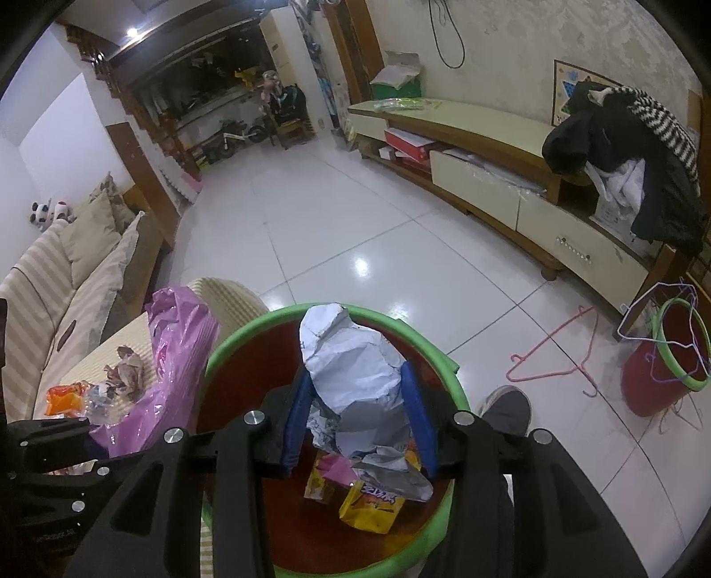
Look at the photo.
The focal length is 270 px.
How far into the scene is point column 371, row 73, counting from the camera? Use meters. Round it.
1.49 m
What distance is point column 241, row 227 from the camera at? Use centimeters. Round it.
154 cm
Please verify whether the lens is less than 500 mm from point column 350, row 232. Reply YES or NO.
NO
